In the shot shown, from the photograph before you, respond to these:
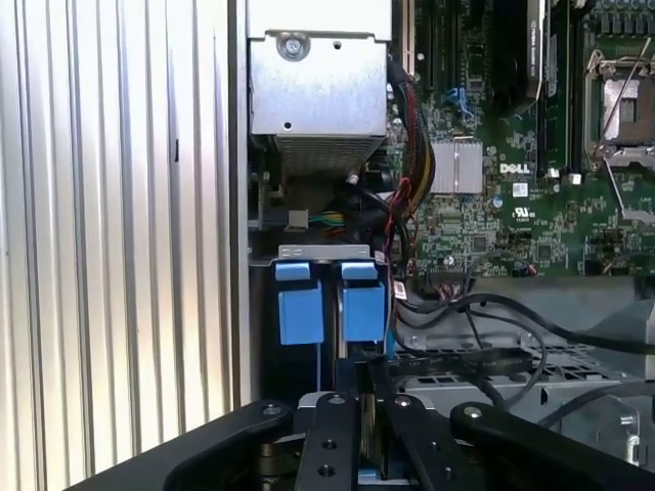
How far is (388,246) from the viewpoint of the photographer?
28.8 cm

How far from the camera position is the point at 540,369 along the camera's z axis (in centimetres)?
27.0

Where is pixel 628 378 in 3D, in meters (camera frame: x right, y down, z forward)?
(0.207, 0.088, 0.274)

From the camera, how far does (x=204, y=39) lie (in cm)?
33.6

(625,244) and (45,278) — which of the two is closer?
(45,278)

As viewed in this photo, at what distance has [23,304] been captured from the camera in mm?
323

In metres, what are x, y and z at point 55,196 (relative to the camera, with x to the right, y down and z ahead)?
(-0.218, -0.044, 0.323)

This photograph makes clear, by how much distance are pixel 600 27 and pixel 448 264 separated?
0.788 ft

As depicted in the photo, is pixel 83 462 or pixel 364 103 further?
pixel 83 462

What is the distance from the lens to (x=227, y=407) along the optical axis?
34.3 centimetres

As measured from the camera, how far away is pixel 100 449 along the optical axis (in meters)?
0.331

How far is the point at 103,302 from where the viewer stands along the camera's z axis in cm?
32.9

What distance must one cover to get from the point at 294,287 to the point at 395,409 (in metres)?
0.098

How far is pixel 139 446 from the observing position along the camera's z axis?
335mm

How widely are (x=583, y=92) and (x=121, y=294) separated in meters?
0.423

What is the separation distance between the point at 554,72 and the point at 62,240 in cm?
41.9

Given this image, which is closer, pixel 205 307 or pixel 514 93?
pixel 514 93
